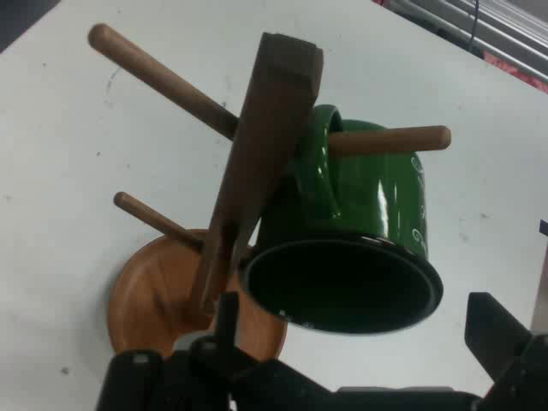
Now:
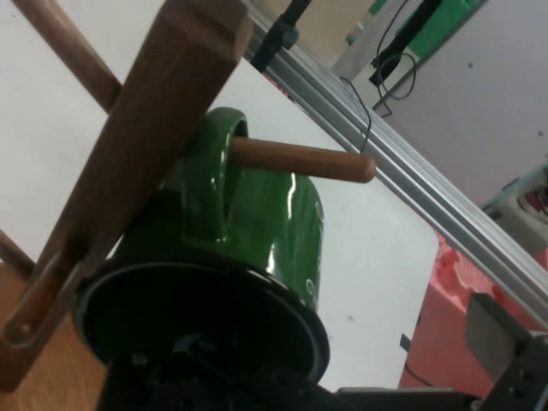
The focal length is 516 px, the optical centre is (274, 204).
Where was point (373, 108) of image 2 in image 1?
out of view
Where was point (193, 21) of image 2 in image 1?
[277, 78]
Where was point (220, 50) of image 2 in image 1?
[301, 95]
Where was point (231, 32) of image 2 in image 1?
[306, 76]
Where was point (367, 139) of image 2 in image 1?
[477, 20]
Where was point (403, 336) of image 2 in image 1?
[542, 221]
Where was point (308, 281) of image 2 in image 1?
[414, 230]
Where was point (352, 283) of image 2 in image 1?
[480, 182]
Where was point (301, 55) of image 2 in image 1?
out of view
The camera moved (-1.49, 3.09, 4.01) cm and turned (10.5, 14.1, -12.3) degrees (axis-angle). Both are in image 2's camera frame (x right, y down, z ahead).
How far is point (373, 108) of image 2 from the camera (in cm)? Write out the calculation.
Same point in image 1: out of view, so can't triangulate
Estimated depth ≈ 109.2 cm
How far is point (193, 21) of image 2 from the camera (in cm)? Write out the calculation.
Same point in image 1: (277, 78)
Lens distortion: small
Corrected for the turn = (277, 78) rotated by (-10.5, -14.1, 12.3) degrees = (167, 163)
Disparity in y = 163 - 21 = 142 px
Pixels from centre = 163 - 204 = -41 px
Depth = (focal length · move down - pixels from centre · move ahead) / disparity = (516 · 3.09 - (-41) · 4.01) / 142 = (1594.44 - (-164.41)) / 142 = 1758.85 / 142 = 12.4 cm
